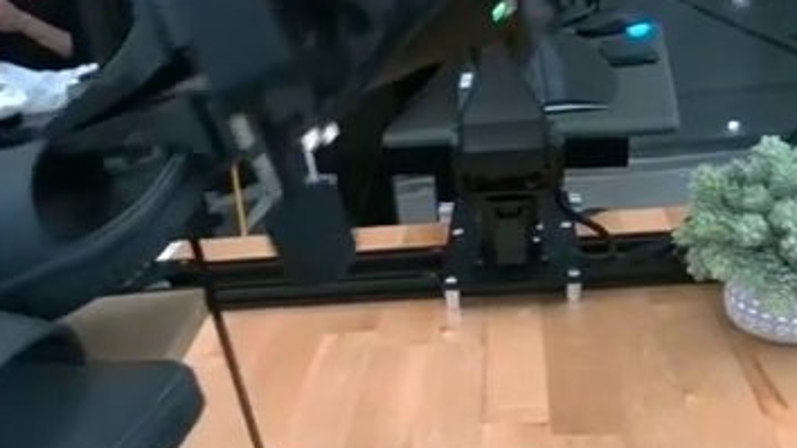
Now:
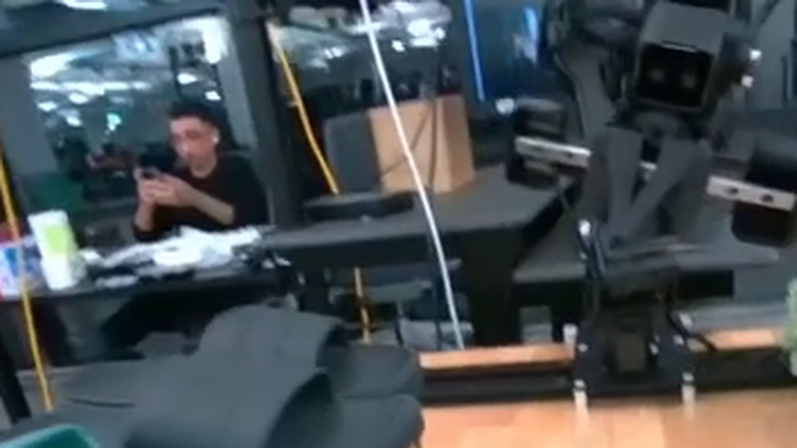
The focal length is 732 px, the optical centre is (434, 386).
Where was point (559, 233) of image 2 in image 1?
[435, 87]
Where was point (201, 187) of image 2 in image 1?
[27, 8]
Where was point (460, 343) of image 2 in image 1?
hidden
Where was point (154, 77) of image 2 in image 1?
out of view
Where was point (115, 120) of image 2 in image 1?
out of view
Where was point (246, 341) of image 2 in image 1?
out of view
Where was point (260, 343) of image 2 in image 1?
out of view
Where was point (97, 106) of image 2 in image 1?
out of view
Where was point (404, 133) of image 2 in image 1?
out of view
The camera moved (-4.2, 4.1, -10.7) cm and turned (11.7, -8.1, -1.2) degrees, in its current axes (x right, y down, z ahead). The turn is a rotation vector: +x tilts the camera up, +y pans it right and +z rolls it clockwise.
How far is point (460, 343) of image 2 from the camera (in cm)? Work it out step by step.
Same point in image 1: hidden, so can't triangulate
Depth ≈ 112.1 cm
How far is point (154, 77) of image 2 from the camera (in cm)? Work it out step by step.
Same point in image 1: out of view, so can't triangulate
Depth ≈ 334.2 cm
